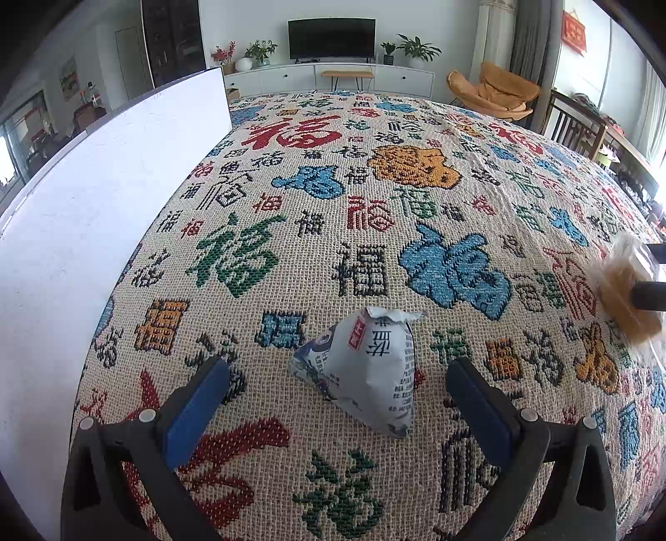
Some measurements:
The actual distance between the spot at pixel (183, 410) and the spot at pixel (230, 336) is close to 2 inches.
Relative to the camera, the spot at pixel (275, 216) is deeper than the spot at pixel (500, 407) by 4 inches.
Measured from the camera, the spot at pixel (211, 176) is 8 inches away.
